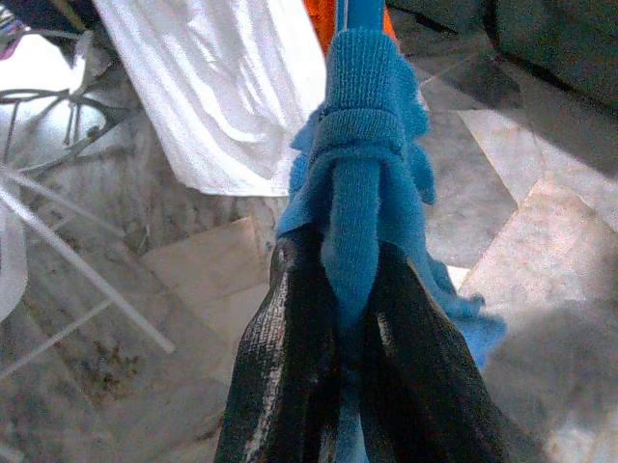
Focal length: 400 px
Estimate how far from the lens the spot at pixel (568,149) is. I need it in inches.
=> 35.4 in or so.
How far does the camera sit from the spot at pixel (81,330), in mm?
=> Approximately 973 mm.
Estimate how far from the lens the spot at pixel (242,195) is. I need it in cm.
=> Roughly 104.0 cm from the viewpoint.
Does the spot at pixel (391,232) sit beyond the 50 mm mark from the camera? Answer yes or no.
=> Yes
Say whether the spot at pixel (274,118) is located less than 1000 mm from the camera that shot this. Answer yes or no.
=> Yes
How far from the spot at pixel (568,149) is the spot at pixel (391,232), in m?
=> Best guess: 1.027 m.
